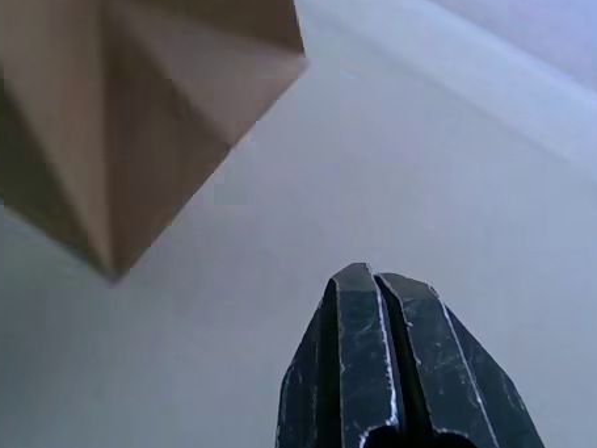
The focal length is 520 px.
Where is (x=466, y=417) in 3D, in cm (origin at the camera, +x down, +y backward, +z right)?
(2.3, -5.9, 2.0)

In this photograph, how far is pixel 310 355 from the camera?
7.0 cm

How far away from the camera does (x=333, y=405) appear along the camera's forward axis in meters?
0.061

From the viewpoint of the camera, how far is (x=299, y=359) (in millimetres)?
72

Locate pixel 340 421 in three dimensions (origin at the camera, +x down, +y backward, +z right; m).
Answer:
(0.023, -0.059, 0.005)

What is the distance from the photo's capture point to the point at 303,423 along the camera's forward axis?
0.202ft

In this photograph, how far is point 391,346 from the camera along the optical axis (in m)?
0.069

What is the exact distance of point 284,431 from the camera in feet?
0.205

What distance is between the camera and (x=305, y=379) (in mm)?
67

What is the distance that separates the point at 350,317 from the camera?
0.073 metres

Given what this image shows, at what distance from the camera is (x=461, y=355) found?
0.218ft
